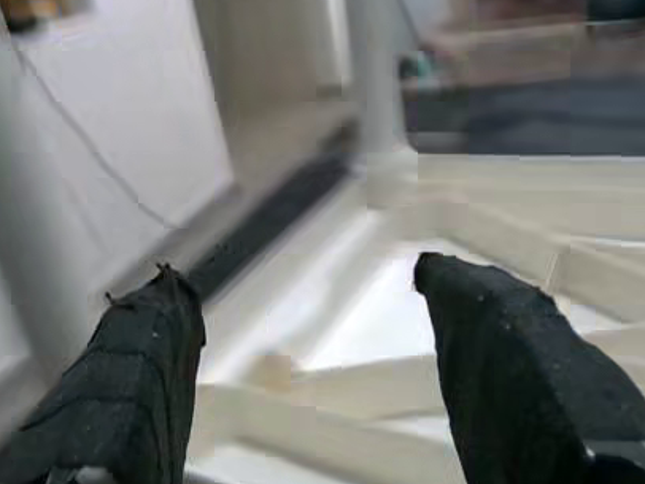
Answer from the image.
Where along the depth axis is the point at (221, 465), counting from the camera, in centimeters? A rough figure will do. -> Looks like 25 cm.
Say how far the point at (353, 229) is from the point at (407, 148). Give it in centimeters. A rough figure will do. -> Close to 8 cm.
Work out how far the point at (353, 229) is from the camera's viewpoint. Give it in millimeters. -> It's roughly 419 mm from the lens.
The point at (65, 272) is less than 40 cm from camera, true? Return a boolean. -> true
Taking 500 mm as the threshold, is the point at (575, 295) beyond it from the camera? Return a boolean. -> false
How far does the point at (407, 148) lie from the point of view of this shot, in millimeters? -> Somewhere near 452 mm.
